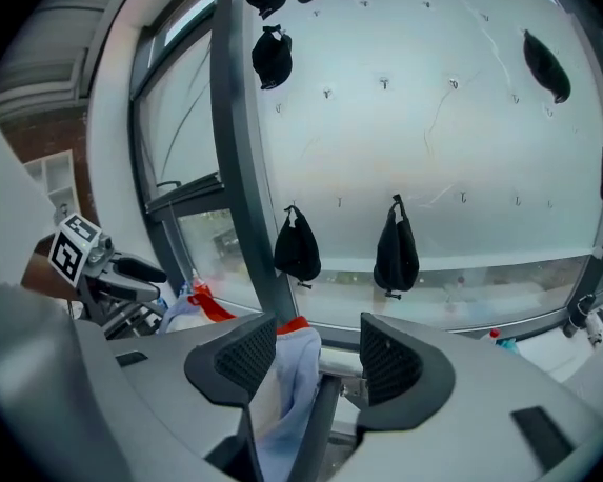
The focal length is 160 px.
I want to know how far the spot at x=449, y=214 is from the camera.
It's 326 millimetres away.

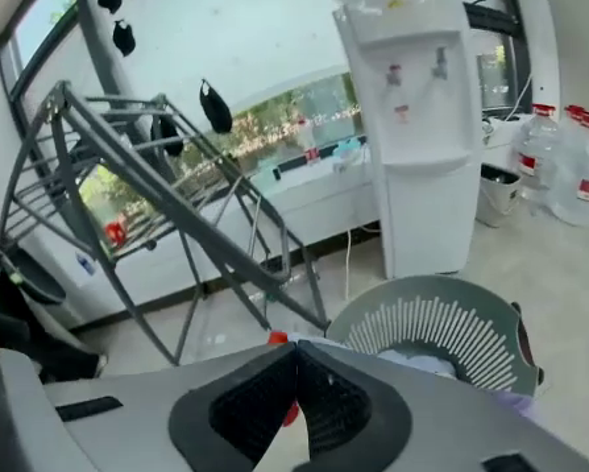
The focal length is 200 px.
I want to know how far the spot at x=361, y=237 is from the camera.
It's 949 millimetres away.

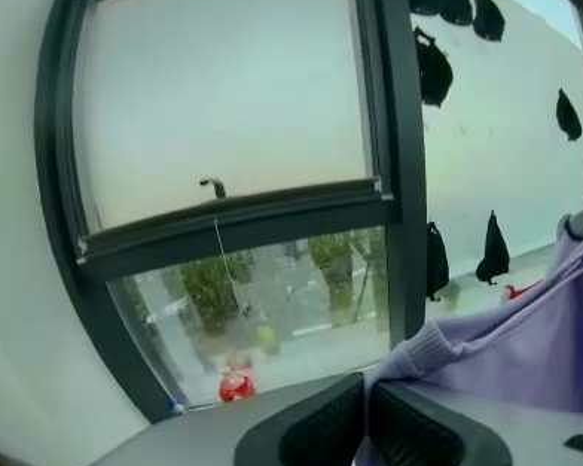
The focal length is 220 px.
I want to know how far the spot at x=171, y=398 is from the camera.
It's 694 millimetres away.

